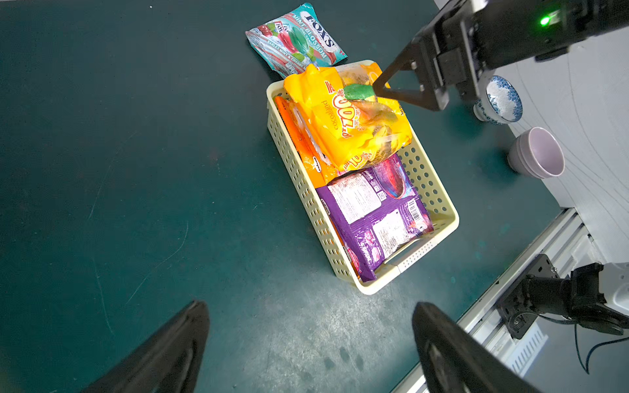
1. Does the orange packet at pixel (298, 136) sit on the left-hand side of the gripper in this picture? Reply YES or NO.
YES.
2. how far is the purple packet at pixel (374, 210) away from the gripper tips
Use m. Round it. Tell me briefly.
Estimated at 0.24 metres.
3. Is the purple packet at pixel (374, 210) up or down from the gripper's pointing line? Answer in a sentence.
Move the gripper down.
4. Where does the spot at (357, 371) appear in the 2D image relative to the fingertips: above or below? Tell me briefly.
The spot at (357, 371) appears below the fingertips in the 2D image.
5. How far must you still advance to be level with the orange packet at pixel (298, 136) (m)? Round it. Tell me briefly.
About 0.24 metres along the axis.
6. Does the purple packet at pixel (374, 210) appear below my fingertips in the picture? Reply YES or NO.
NO.
